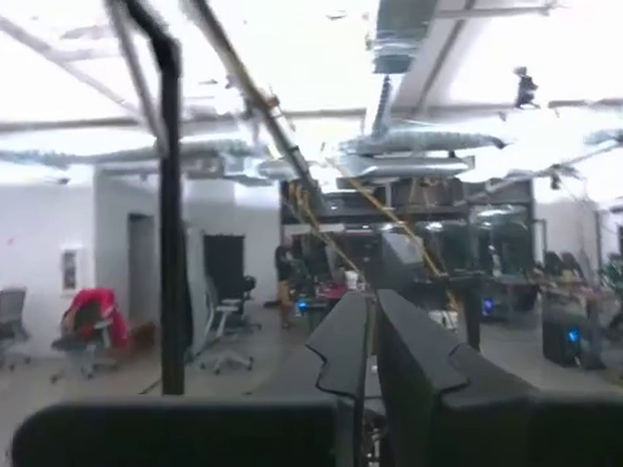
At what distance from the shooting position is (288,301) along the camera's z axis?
5.237 metres

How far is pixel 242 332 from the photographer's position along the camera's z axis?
221.73 inches

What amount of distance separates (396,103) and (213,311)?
3.194m

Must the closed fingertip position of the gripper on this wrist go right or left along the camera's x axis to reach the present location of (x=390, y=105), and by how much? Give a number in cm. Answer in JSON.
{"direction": "right", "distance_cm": 72.6}

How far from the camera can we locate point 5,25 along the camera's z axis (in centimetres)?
295.6

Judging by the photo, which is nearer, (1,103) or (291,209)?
(1,103)

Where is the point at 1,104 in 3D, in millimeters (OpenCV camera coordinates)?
(-2964, -1240, 4144)

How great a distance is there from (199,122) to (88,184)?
1.688 metres

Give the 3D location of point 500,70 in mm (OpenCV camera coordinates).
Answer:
(1716, -1476, 3720)

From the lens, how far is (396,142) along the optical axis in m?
5.000

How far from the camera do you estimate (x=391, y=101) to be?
3.816 m

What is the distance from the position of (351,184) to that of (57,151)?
3395mm

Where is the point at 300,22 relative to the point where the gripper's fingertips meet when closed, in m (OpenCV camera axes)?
(-0.086, -1.457, 2.758)

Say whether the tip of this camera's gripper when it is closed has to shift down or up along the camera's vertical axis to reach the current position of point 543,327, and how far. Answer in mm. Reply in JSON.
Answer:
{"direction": "down", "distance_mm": 1129}

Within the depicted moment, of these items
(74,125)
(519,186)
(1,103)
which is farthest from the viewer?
(519,186)

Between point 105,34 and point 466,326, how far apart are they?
3.121 metres

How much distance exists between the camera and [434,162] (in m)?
5.280

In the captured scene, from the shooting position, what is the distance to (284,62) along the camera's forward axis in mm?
3387

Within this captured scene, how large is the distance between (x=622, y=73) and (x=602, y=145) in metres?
1.090

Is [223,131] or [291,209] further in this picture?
[291,209]

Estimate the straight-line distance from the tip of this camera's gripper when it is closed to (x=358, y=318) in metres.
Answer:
0.023

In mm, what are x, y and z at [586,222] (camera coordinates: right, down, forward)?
(3342, -134, 4925)

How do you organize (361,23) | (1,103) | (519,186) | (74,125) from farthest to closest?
(519,186) > (74,125) > (1,103) > (361,23)

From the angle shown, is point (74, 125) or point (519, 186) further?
point (519, 186)

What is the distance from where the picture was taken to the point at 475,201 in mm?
5279

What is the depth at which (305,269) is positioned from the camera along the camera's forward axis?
5.174 m

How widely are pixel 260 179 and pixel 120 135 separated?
5.524 ft
